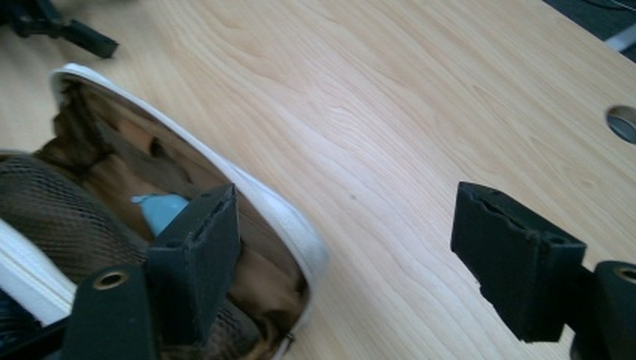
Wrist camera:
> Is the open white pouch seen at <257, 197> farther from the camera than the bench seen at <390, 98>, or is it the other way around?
The bench.
